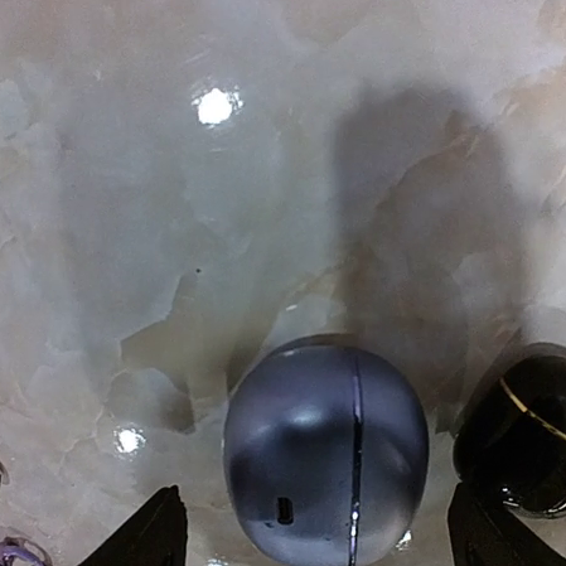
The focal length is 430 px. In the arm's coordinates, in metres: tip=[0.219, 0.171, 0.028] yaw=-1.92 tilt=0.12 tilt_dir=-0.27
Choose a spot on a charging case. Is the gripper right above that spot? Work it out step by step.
Charging case: pixel (327, 436)
Where the gripper would land: (318, 511)
Error right in the image ~ 0.002 m
Error up in the image ~ 0.025 m
Image right, in the arm's axes = (cos(yaw), sin(yaw)) = (cos(-1.92), sin(-1.92)) = (-0.342, -0.940)
Image up, in the arm's axes = (-sin(yaw), cos(yaw)) = (0.940, -0.342)
Move = error right * image right + error up * image up = 0.002 * (-0.342, -0.940) + 0.025 * (0.940, -0.342) = (0.023, -0.010) m
Goal = tip + move = (0.219, 0.171) + (0.023, -0.010) = (0.242, 0.161) m
Distance to move = sqrt(0.023**2 + (-0.010)**2) = 0.025 m
Lined up (within 0.02 m)? 0.025 >= 0.02, so no
